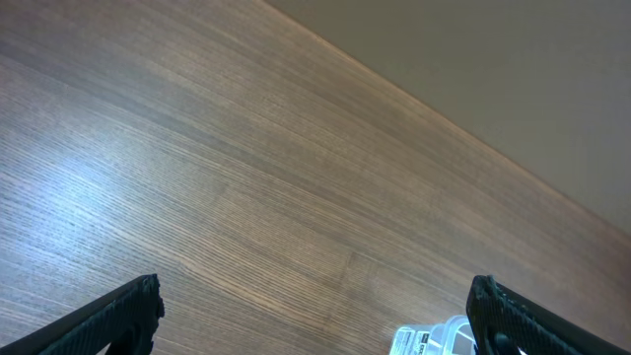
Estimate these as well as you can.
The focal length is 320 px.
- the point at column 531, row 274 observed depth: 47.4 centimeters
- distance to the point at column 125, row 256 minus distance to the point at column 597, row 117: -13.6 centimeters
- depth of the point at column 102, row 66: 35.0 centimeters
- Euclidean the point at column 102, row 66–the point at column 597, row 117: 62.7 centimeters
